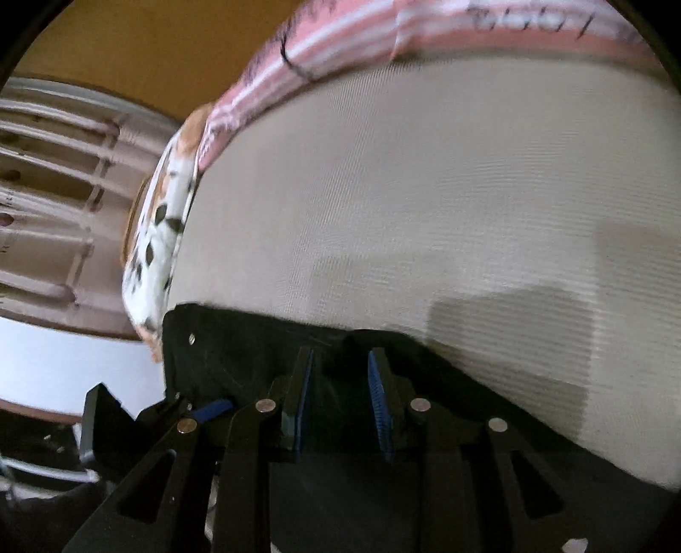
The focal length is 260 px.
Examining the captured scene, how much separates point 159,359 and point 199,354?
0.43 metres

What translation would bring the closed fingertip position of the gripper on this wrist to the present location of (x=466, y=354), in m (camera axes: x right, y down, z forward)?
(0.063, -0.003, -0.012)

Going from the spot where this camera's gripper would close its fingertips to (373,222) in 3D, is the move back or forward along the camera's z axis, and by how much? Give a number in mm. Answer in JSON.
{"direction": "forward", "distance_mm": 39}

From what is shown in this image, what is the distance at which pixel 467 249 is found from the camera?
0.12m

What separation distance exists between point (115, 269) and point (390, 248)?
1.11 metres

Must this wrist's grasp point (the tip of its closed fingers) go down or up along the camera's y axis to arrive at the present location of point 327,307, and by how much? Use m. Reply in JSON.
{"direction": "up", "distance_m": 0.023}

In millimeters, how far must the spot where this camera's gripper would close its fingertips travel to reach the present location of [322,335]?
28

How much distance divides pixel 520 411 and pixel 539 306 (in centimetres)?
5.0

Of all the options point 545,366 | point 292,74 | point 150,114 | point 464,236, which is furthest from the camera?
point 150,114

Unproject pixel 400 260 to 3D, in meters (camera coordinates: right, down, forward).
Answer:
(0.036, -0.016, 0.151)

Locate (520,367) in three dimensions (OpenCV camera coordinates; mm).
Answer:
(85, 37, 98)

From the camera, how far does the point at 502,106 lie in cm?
11.2

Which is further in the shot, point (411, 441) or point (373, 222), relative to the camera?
point (373, 222)

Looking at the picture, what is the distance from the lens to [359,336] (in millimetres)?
138

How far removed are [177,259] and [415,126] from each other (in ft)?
1.81

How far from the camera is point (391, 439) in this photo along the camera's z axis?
0.07 meters

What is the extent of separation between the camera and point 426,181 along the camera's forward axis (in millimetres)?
146

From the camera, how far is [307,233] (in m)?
0.21

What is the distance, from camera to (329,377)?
140 mm

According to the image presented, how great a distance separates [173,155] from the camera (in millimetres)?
475

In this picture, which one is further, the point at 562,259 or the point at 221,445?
the point at 562,259

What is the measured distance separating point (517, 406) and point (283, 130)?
34.4 cm

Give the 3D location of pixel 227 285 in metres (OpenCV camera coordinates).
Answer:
(-0.133, -0.003, 0.297)

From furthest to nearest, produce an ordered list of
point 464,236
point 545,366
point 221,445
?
1. point 464,236
2. point 545,366
3. point 221,445

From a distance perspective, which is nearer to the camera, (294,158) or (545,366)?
(545,366)

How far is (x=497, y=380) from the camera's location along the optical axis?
0.341 ft

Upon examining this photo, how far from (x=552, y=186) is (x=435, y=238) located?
0.249 feet
